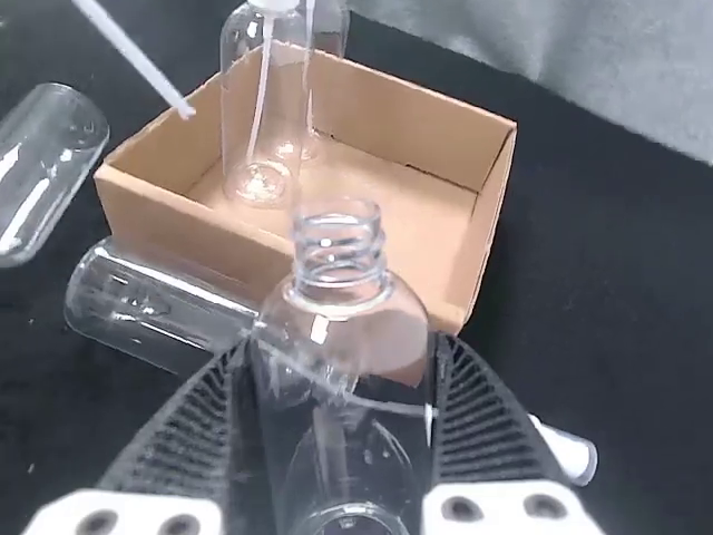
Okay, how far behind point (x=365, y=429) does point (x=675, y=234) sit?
21.3 cm

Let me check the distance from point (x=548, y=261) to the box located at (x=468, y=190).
6.6 cm

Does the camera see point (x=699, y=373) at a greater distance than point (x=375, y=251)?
yes

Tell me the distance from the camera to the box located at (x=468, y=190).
31.7 cm

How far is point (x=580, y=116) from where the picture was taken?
39.8 cm

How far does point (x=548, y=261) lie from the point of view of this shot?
28.7 cm

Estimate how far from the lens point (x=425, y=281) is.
26.3 cm

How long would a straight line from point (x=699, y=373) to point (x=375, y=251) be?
23.1 cm

